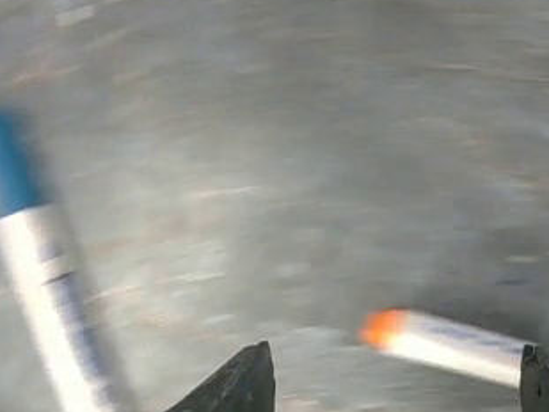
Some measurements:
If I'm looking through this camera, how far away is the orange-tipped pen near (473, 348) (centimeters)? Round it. about 21 centimetres
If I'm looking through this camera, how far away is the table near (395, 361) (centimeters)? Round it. about 22 centimetres
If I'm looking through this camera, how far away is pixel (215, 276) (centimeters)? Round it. about 23 centimetres
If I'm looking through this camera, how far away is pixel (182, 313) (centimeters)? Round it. about 23 centimetres
